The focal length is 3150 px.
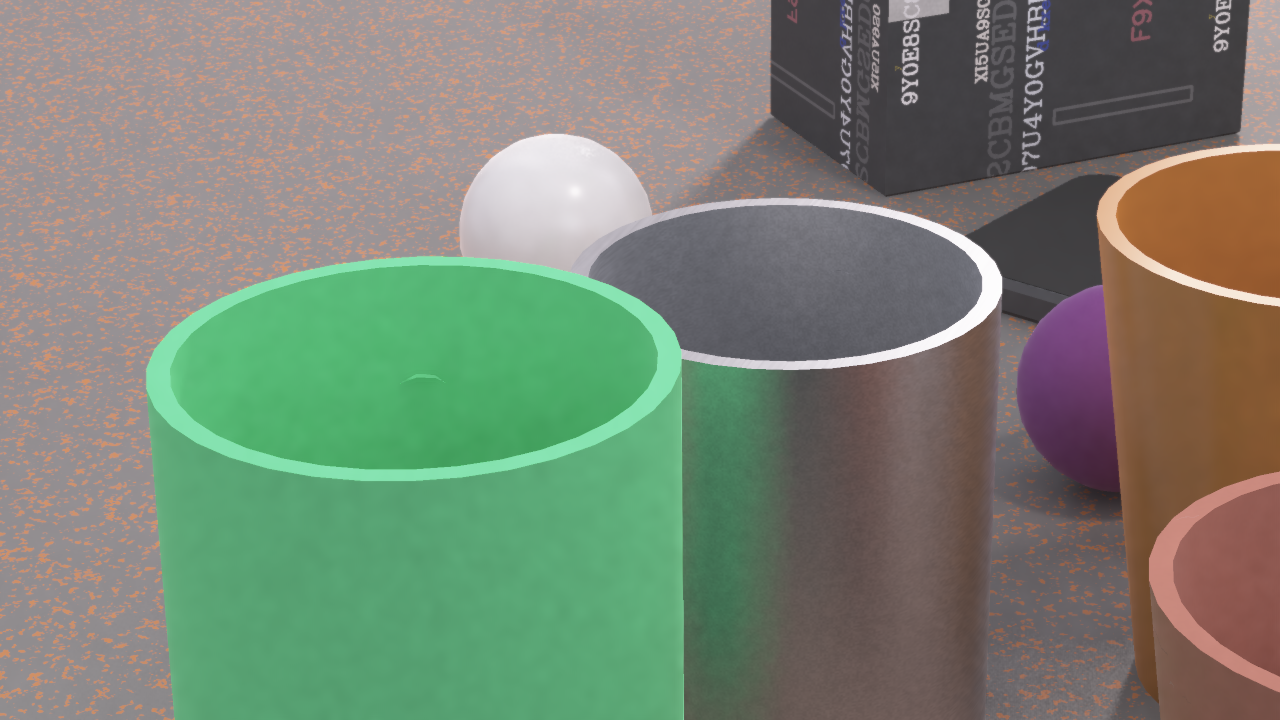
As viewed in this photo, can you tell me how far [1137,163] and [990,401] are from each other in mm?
278

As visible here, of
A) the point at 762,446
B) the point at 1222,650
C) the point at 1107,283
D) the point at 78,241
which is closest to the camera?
the point at 1222,650

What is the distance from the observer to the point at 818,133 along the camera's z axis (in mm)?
758

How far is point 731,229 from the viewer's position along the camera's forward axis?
519 mm

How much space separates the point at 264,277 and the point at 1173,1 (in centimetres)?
22.4

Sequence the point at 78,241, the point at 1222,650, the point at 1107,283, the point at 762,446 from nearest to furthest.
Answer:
the point at 1222,650 < the point at 762,446 < the point at 1107,283 < the point at 78,241

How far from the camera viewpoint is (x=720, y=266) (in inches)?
20.50

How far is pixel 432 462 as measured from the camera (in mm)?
441

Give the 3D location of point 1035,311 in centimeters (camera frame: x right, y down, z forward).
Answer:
(8.3, -1.0, 66.4)

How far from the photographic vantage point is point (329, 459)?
43.7 cm

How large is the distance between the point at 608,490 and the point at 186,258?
33.8 centimetres

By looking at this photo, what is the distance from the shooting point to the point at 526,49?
0.83m

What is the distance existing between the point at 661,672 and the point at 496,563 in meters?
0.04

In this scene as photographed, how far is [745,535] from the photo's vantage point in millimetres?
472

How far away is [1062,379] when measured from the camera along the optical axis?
1.893 ft

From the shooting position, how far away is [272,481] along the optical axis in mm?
374

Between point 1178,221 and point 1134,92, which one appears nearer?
point 1178,221

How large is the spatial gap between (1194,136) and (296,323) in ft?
1.26

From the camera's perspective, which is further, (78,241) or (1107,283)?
(78,241)

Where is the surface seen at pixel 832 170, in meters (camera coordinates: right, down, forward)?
(0.046, -0.045, 0.749)

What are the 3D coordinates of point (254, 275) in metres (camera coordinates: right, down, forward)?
(-0.085, -0.019, 0.695)

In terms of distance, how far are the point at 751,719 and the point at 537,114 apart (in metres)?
0.33
